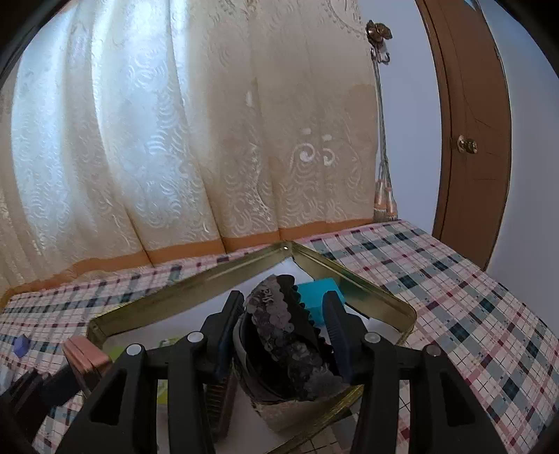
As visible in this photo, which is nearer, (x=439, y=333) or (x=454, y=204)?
(x=439, y=333)

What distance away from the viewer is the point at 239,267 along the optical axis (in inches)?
10.16

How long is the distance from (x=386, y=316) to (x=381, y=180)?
1.093ft

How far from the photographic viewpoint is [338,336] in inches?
3.24

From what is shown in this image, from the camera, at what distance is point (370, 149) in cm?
32.8

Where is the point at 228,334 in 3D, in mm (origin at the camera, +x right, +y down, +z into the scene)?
(-23, 40, 84)

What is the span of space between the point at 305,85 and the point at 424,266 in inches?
12.62

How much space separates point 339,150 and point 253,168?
0.464 feet

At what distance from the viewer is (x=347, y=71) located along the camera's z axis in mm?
247

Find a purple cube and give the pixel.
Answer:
[21, 344]

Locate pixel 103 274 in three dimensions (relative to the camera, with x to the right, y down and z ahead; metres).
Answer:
(-0.346, 0.065, 0.307)

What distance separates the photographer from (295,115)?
271mm

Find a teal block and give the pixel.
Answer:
[320,292]

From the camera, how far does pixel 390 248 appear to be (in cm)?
32.9

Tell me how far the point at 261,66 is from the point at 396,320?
35.0 cm

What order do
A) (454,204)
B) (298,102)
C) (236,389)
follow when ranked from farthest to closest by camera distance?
1. (454,204)
2. (298,102)
3. (236,389)

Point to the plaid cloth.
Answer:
[471,307]

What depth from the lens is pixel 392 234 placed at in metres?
0.37

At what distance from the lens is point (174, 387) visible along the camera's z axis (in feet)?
0.16

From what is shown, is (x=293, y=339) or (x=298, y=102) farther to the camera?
(x=298, y=102)
